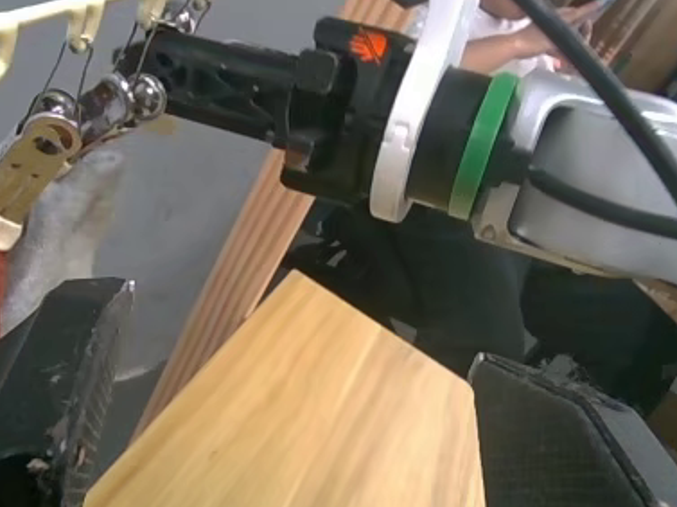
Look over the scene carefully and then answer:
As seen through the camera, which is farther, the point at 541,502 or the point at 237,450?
the point at 237,450

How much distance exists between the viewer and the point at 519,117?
221 millimetres

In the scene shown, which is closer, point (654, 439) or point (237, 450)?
point (654, 439)

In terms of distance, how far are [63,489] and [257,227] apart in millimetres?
544

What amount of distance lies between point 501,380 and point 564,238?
0.447 ft

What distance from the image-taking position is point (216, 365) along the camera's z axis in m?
0.512

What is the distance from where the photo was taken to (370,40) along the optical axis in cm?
22.8

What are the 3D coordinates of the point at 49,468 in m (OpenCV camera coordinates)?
(-0.025, 0.019, 0.058)

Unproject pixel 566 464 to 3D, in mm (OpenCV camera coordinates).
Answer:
(25, 23, 80)

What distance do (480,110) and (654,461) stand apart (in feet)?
0.526

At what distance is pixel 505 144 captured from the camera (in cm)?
22.1

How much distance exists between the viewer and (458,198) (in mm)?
226

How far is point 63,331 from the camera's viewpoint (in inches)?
2.87

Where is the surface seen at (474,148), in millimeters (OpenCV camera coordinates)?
(40, -31, 220)

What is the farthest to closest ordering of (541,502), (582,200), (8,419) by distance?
(582,200)
(541,502)
(8,419)

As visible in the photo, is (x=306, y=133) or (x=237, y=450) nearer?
(x=306, y=133)

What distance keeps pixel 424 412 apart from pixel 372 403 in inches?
1.62

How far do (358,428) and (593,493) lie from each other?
1.424ft

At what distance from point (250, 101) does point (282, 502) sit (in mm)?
275

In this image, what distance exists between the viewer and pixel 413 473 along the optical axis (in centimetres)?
47.7

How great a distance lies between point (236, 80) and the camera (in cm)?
22.7

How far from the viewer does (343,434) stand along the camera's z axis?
0.487m

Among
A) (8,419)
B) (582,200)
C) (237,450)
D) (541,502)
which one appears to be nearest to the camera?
(8,419)
